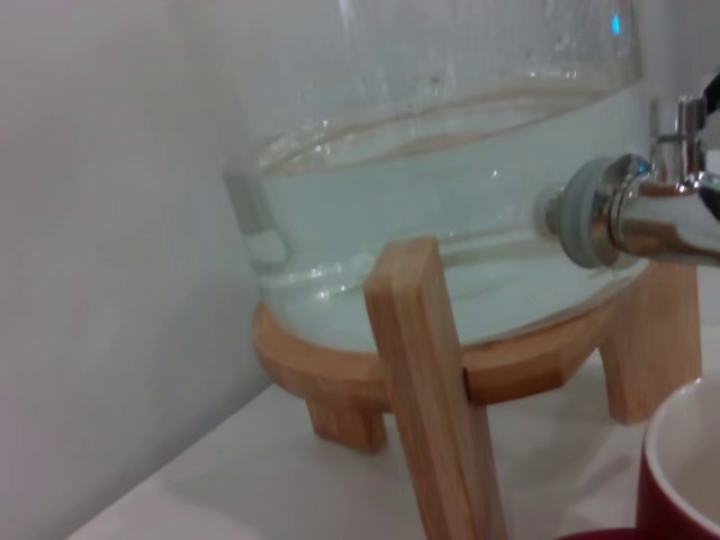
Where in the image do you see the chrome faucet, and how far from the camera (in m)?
(647, 207), 0.19 m
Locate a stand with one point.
(433, 384)
